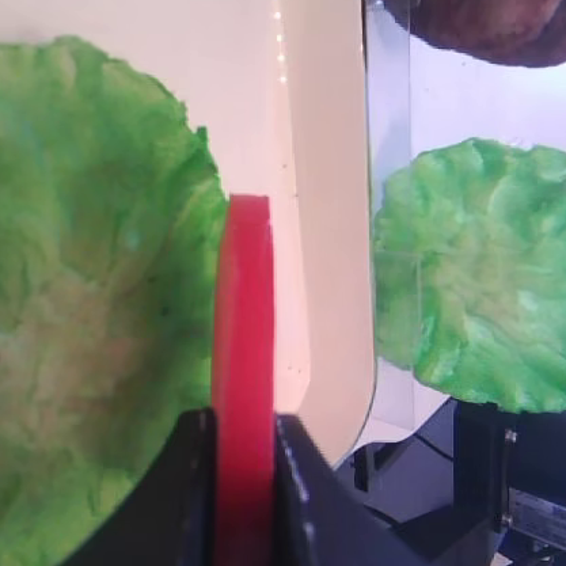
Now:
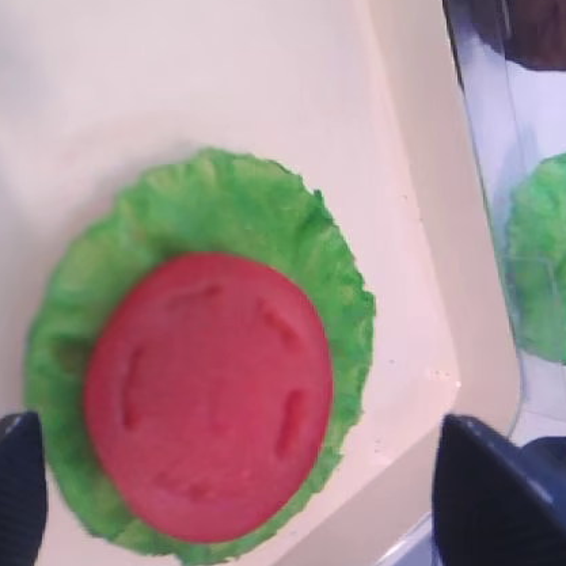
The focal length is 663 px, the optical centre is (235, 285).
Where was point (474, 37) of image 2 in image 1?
[378, 0]
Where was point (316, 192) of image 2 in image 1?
[201, 129]
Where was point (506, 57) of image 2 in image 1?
[411, 28]
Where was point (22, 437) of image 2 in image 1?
on the gripper
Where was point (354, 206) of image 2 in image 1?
[232, 165]
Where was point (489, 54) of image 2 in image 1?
[392, 20]
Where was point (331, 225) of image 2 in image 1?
[212, 176]
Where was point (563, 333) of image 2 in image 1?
[416, 336]
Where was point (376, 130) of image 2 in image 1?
[266, 79]
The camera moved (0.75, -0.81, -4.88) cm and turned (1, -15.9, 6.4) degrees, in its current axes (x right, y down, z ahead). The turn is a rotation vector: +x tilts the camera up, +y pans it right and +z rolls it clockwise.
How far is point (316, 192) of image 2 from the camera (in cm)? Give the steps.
Match in image 1: (201, 129)
Lens distortion: small
Corrected for the turn = (201, 129) rotated by (-1, 15.9, -6.4) degrees = (370, 132)
Shift in y = 132 - 192 = -60 px
Pixels from centre = 132 - 285 = -153 px
Depth = (focal length × move down - pixels from centre × move ahead) / shift = (663 × (-0.81) - (-153) × (-4.88)) / (-60) = (-537.03 - 746.64) / (-60) = -1283.67 / (-60) = 21.4 cm
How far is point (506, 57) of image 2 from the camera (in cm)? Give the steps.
Match in image 1: (411, 28)
Lens distortion: small
Corrected for the turn = (411, 28) rotated by (-1, 15.9, -6.4) degrees = (592, -19)
Shift in x = 592 - 506 = 86 px
Pixels from centre = 592 - 235 = 357 px
Depth = (focal length × move right - pixels from centre × move ahead) / shift = (663 × 0.75 - 357 × (-4.88)) / 86 = (497.25 - (-1742.16)) / 86 = 2239.41 / 86 = 26.0 cm
